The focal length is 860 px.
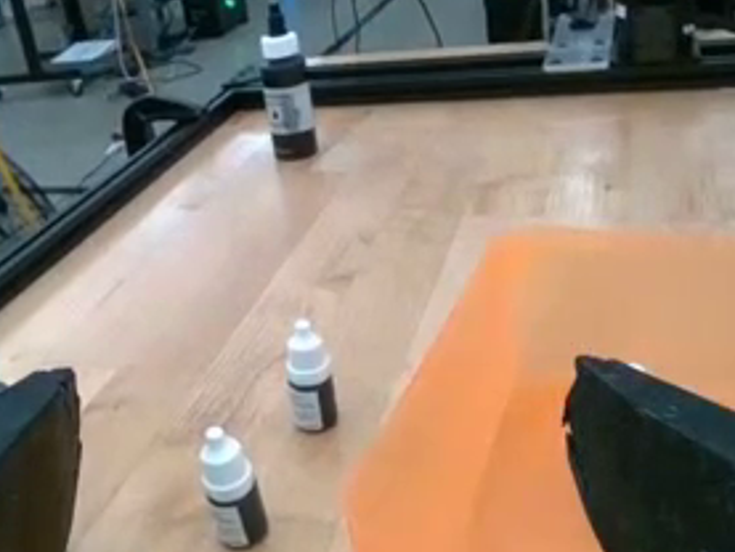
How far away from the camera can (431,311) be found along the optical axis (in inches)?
17.55

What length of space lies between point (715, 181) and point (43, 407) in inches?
20.51

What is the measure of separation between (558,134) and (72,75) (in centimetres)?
424.9

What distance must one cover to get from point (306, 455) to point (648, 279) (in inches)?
5.90

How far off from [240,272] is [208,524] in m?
0.21

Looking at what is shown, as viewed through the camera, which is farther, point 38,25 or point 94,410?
point 38,25

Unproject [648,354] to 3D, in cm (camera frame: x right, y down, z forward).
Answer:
(10.8, 3.0, 35.9)

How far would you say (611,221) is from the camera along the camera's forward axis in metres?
0.52

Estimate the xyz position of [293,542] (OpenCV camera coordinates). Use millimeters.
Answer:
(-28, 96, 315)

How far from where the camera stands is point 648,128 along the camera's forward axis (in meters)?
0.63

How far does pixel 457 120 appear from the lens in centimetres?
69.6

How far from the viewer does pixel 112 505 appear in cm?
33.8

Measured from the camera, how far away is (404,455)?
0.27 meters

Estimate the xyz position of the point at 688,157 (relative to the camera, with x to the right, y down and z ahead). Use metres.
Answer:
(0.201, -0.076, 0.579)

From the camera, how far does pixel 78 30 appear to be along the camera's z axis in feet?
15.08

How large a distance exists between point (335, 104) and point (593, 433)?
2.281ft

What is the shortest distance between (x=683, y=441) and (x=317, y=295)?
1.284 feet

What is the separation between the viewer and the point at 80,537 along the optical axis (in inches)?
12.72

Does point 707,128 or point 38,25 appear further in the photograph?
point 38,25

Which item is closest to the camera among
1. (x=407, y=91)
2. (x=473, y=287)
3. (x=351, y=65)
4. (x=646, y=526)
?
(x=646, y=526)

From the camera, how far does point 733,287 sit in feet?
1.12

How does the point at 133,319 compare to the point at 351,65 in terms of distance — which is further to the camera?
the point at 351,65

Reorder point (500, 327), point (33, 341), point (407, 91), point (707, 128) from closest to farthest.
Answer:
point (500, 327)
point (33, 341)
point (707, 128)
point (407, 91)
